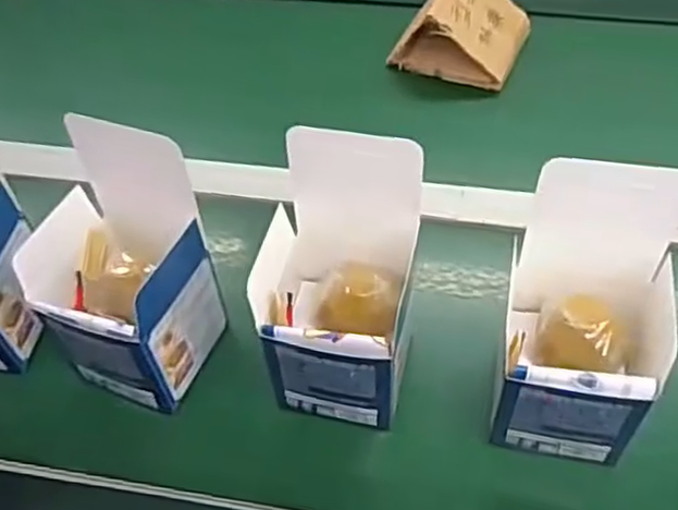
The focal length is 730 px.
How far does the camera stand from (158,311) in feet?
1.456

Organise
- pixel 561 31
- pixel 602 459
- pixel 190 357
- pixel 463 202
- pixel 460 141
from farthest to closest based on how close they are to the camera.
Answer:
pixel 460 141 → pixel 561 31 → pixel 463 202 → pixel 190 357 → pixel 602 459

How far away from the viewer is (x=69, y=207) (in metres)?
0.475

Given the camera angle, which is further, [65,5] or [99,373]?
[65,5]

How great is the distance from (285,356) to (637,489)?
299 millimetres

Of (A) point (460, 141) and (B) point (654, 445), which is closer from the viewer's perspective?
(B) point (654, 445)

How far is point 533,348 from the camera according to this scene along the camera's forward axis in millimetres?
453

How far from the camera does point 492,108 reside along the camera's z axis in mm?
902

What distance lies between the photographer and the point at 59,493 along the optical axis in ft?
1.632

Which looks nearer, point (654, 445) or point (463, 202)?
point (654, 445)

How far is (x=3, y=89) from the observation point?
1.063 meters

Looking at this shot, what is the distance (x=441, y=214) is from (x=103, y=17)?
2.328ft

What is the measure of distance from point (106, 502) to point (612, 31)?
2.284 feet

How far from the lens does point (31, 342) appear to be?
536mm

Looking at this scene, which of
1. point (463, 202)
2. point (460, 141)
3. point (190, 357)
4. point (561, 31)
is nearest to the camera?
point (190, 357)

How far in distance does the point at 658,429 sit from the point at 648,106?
42.5 cm

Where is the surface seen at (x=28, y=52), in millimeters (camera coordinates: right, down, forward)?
(-446, -290, 1050)

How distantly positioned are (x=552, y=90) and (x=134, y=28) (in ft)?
1.986

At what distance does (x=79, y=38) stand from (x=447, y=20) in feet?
2.062

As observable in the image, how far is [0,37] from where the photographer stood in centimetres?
102.6

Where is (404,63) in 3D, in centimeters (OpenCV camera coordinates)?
(6.4, -18.7, 71.8)

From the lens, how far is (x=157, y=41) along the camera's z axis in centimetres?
108.2

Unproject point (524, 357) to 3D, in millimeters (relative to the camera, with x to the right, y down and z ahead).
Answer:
(116, 64, 457)
